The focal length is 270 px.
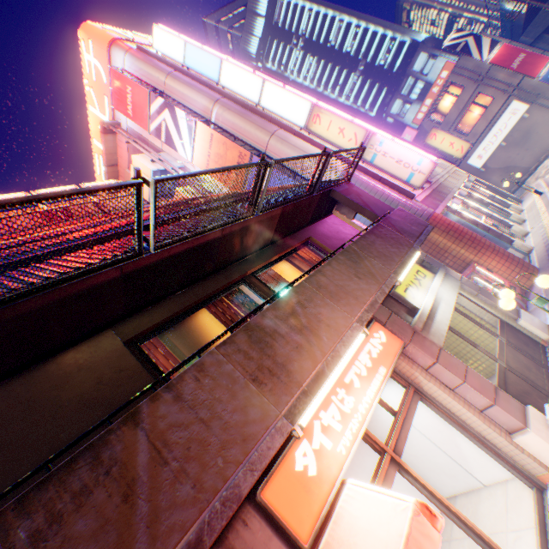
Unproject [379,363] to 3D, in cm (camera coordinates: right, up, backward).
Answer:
(198, -167, -517)

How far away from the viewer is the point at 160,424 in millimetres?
2514

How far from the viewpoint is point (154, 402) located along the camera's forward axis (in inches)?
104

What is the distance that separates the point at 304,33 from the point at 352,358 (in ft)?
253

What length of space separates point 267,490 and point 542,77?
127 ft

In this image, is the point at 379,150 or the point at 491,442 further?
the point at 379,150

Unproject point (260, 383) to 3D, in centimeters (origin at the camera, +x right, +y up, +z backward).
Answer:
(-16, -123, -308)

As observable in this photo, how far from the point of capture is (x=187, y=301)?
529 centimetres

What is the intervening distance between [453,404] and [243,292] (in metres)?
4.88

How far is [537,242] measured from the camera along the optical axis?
42.6 ft

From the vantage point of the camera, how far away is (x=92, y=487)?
2080 millimetres

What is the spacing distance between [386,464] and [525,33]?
51571 millimetres

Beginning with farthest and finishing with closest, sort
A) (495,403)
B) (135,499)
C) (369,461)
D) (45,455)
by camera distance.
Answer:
(369,461)
(495,403)
(45,455)
(135,499)

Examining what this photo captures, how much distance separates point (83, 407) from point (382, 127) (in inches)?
2692

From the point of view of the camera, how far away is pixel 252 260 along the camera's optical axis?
6801mm

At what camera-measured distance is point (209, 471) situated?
2.37 m

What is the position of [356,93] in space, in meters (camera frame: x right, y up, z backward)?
(17.43, 38.60, -58.41)

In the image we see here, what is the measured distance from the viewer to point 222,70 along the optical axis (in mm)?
16906

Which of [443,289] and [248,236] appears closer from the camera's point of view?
[248,236]

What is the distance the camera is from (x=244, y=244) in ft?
20.9

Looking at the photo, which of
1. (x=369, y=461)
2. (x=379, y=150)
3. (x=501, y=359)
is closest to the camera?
(x=501, y=359)

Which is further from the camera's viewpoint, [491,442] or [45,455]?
[491,442]

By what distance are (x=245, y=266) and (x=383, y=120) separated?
6451 cm
